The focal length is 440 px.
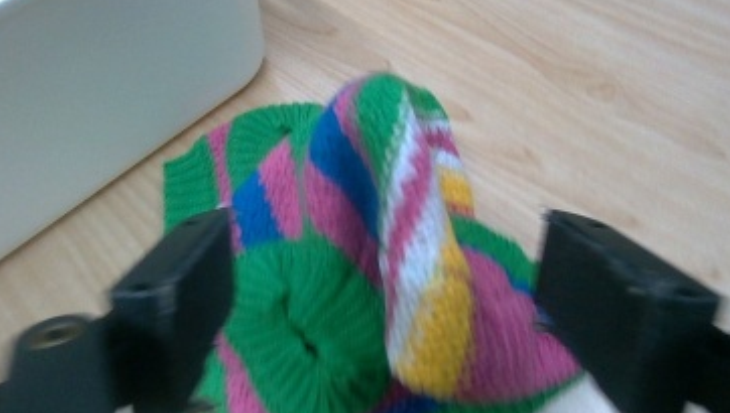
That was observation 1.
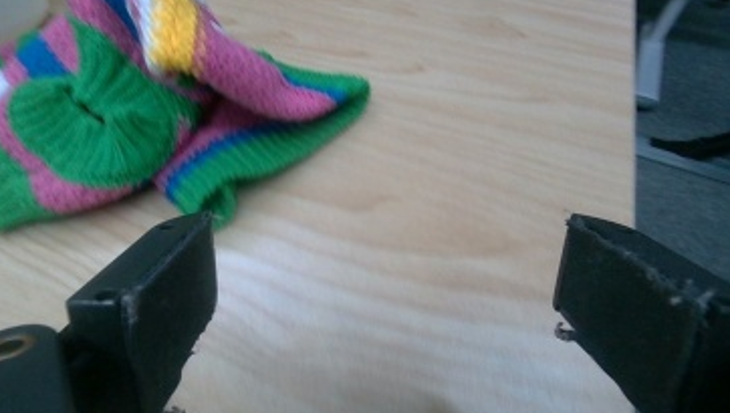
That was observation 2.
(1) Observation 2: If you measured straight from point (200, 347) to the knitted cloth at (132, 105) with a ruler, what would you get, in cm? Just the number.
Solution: 9.1
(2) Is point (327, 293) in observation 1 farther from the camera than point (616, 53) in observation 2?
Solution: nope
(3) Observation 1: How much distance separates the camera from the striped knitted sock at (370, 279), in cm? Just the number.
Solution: 13.6
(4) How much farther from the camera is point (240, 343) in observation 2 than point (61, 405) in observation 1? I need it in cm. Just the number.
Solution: 8.8
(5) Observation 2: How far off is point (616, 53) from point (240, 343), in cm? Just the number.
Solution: 26.4
